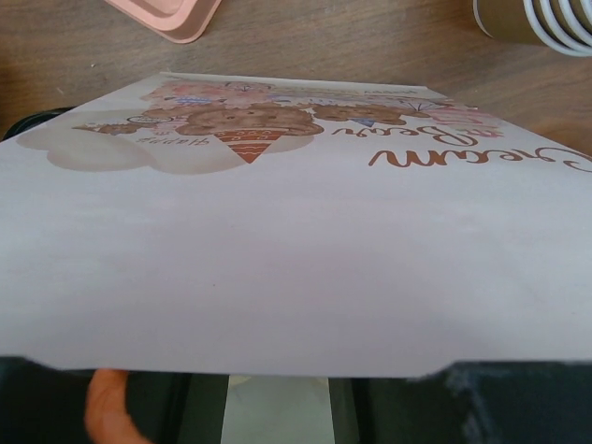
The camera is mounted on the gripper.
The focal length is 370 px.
Camera distance of the spot at pixel (58, 132) in millimetres? Answer in JSON. Answer: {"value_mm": 134}
So how far is the spot at pixel (134, 22) from the spot at pixel (517, 137) in millimetres? Answer in JSON. Answer: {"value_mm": 277}
What's the depth of the spot at pixel (405, 325) in this frame in millimetres? Answer in JSON. Answer: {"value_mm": 61}
Is the spot at pixel (572, 32) out past 100 mm from the camera? Answer in JSON. Answer: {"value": true}
Between the spot at pixel (572, 32) and the spot at pixel (186, 75), how far is it in millimetres? Answer in JSON. Answer: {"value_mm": 250}
Camera distance of the spot at pixel (186, 75) in millimetres? Answer in JSON. Answer: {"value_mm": 287}
